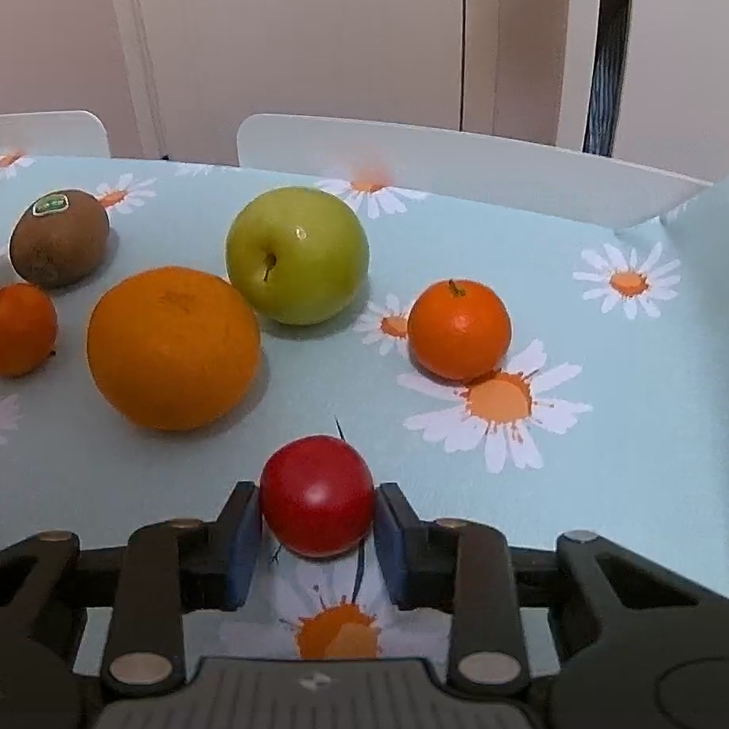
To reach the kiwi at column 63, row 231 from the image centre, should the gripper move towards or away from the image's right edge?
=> away from
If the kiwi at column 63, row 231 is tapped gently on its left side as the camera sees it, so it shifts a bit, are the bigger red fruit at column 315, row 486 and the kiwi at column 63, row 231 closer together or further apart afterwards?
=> closer together
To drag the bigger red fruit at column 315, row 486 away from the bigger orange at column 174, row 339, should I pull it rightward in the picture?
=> yes
